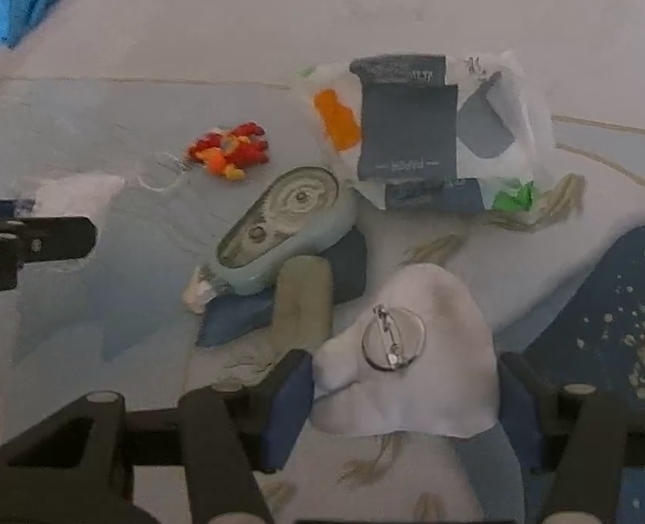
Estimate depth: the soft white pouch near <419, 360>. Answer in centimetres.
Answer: 13.6 centimetres
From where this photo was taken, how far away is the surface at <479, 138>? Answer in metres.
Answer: 0.222 metres
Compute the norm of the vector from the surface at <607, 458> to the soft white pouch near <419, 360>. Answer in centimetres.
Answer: 6.9 centimetres
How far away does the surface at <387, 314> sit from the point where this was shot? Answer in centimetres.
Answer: 14.3 centimetres
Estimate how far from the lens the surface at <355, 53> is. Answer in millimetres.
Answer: 363 millimetres
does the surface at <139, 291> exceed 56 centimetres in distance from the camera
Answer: No
